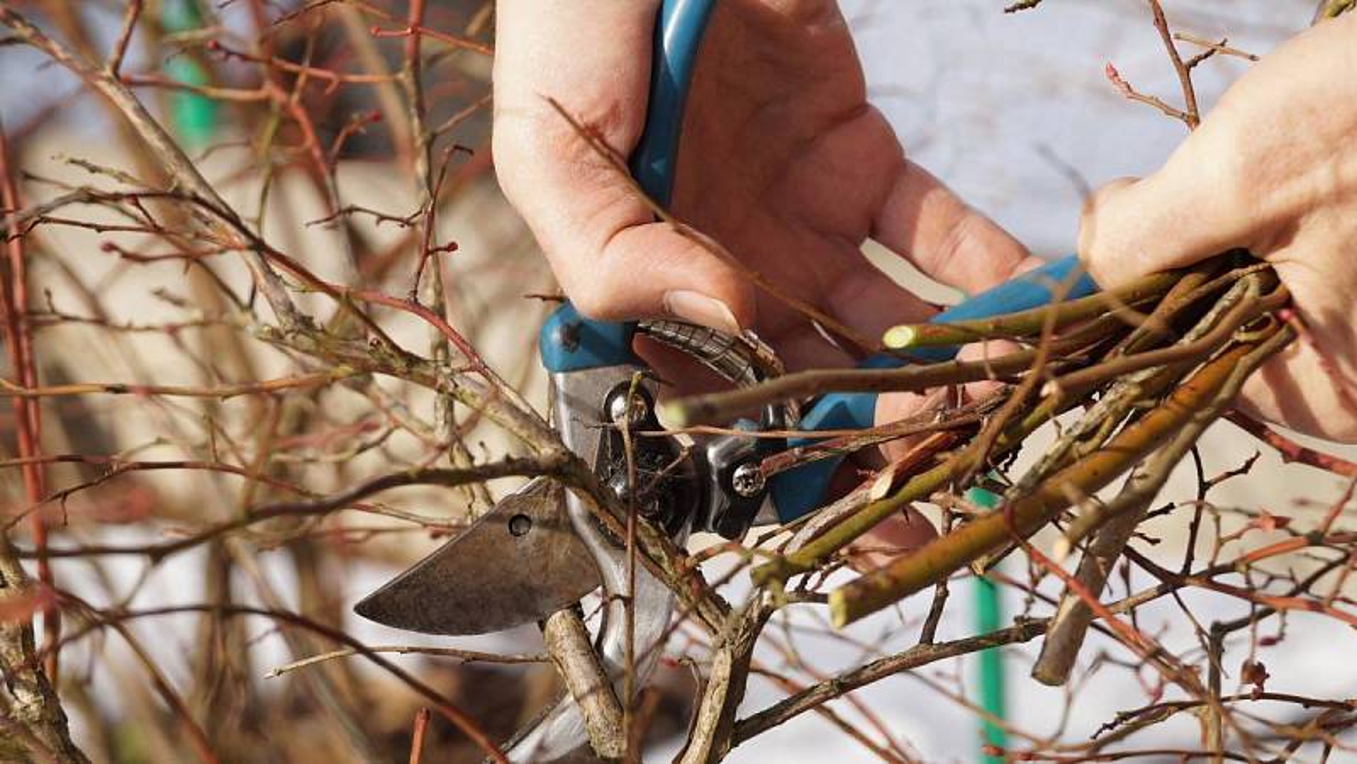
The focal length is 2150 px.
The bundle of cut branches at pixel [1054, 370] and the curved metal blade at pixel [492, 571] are 113 mm apart.
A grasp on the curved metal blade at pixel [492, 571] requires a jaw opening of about 21 mm.
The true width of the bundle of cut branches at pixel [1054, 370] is 49 mm.
